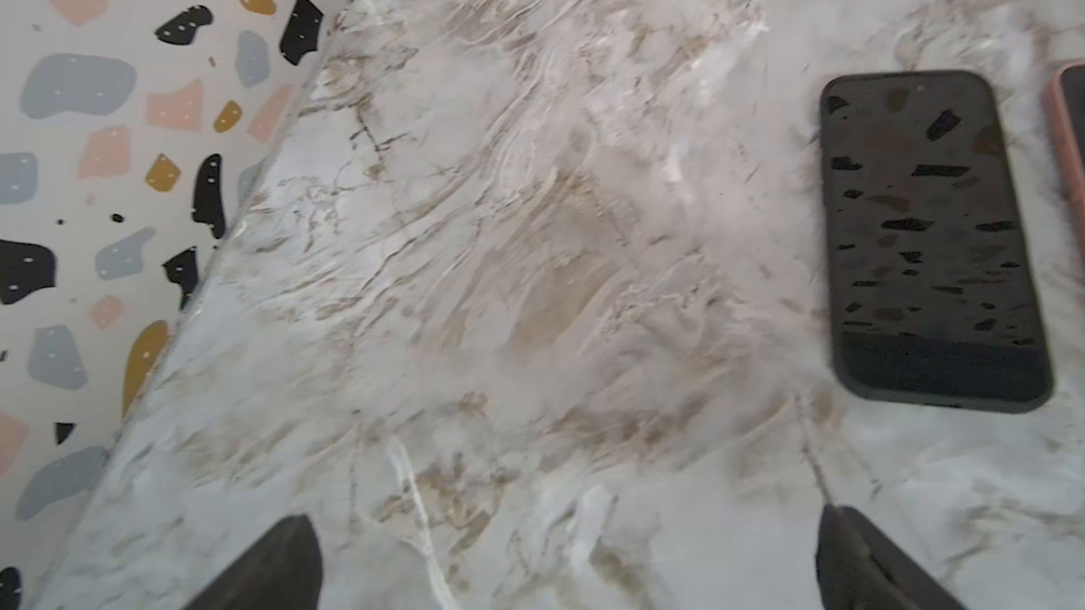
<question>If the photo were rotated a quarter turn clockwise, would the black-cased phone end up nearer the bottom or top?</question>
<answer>bottom</answer>
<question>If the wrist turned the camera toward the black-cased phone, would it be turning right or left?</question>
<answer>right</answer>
